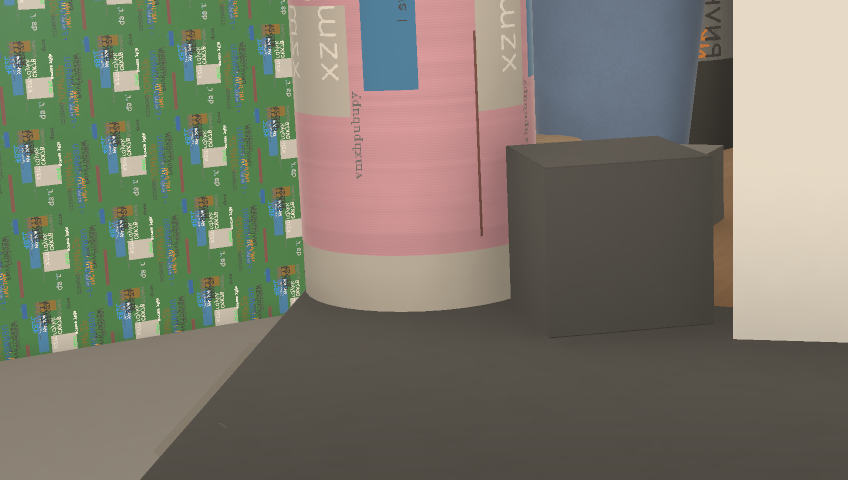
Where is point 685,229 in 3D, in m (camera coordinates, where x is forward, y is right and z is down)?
(0.343, 0.063, -0.003)

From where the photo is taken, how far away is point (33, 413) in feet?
11.036

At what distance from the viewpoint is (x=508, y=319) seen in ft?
1.190

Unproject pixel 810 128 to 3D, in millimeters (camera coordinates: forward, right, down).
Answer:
(321, 87, -25)

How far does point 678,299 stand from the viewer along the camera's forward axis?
346 millimetres

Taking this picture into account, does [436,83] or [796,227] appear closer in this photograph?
[796,227]

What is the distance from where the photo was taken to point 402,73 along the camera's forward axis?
0.361 metres

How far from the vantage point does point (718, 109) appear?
0.625 meters

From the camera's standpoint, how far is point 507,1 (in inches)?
14.53

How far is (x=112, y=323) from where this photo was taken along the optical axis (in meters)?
3.948

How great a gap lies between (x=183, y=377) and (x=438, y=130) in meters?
3.313

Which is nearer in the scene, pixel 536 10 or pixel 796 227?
pixel 796 227

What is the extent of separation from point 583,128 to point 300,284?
3.692 metres

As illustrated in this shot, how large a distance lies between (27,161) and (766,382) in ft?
11.989

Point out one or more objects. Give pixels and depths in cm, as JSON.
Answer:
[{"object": "cube", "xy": [611, 235], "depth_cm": 34.0}]

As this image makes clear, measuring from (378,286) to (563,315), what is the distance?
5.6cm

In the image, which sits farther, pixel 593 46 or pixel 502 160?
pixel 593 46

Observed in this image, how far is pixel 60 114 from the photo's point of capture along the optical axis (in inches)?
149.31
